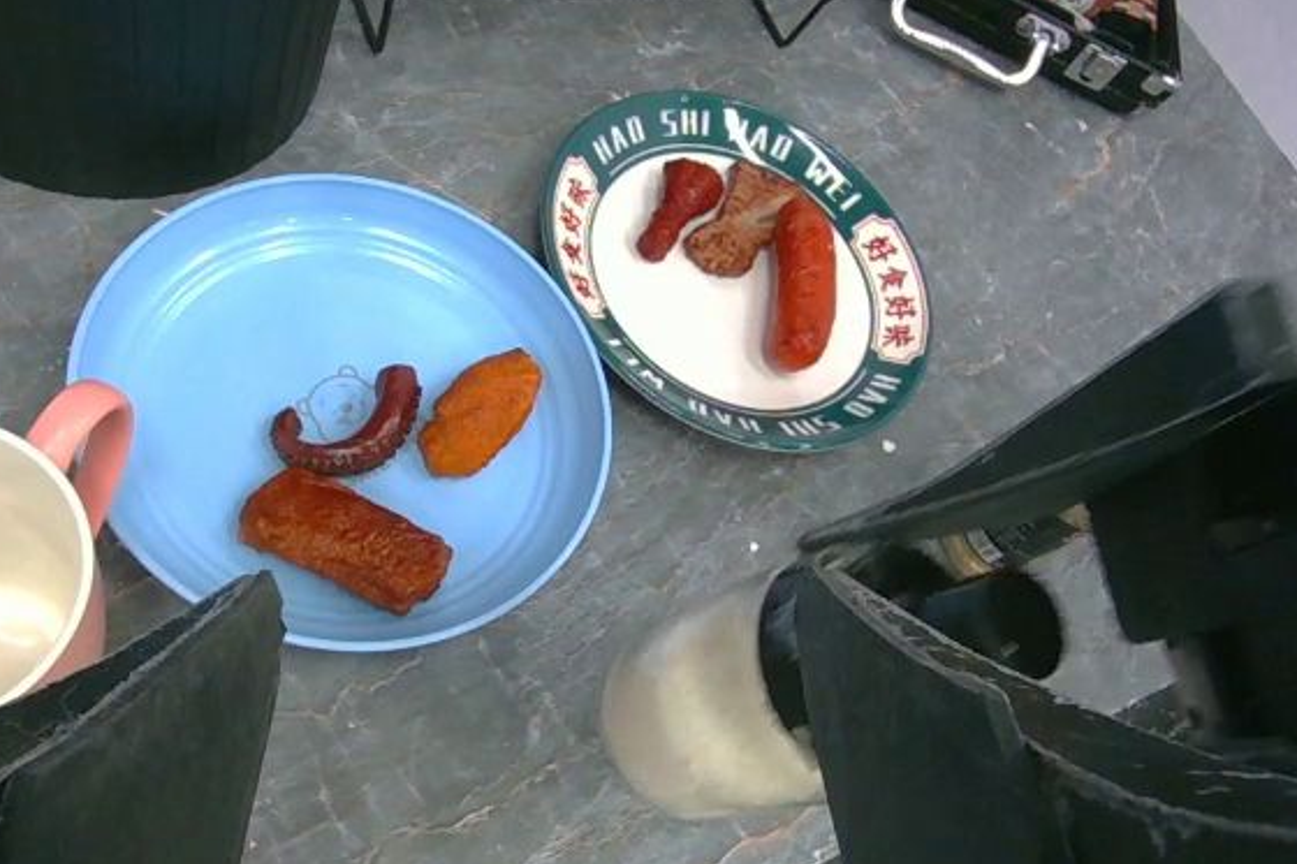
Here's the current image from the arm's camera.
[INFO] the green-rimmed plate at (677, 323) breadth: 20 centimetres
[INFO] depth of the blue plate at (309, 281): 41 centimetres
[INFO] Euclidean distance the green-rimmed plate at (677, 323) to the blue plate at (309, 281): 17 centimetres
